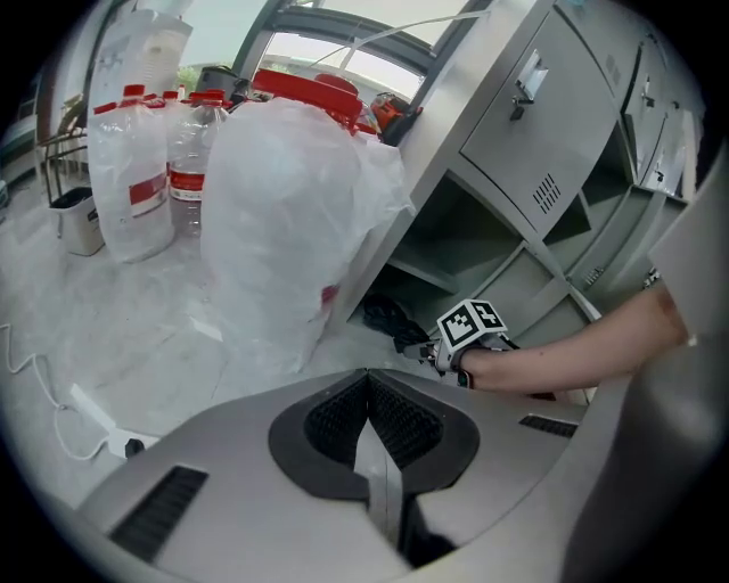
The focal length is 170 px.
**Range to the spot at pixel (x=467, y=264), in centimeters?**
46.4 centimeters

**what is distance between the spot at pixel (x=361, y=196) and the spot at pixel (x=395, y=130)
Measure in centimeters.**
61.7 centimeters

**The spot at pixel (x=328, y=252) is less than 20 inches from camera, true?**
Yes

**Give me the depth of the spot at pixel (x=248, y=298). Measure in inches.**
8.5 inches

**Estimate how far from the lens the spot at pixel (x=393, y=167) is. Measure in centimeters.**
15.9 centimeters

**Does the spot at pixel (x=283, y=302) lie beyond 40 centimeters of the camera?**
No

